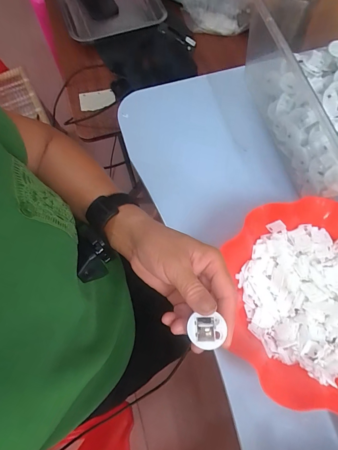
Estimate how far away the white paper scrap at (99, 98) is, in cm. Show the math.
Edges: (79, 103), (115, 97)
Actual size ≈ 9.0 cm
Size in pixels = √((115 − 79)² + (103 − 97)²) = 36 px
Focal length ≈ 290 px
Depth = focal length × actual size / size in pixels = 290 × 9.0 / 36 = 72.5 cm
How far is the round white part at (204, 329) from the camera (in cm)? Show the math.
Edges: (186, 331), (227, 331)
Actual size ≈ 3.5 cm
Size in pixels = 227 − 186 = 41 px
Depth = focal length × actual size / size in pixels = 290 × 3.5 / 41 = 24.8 cm
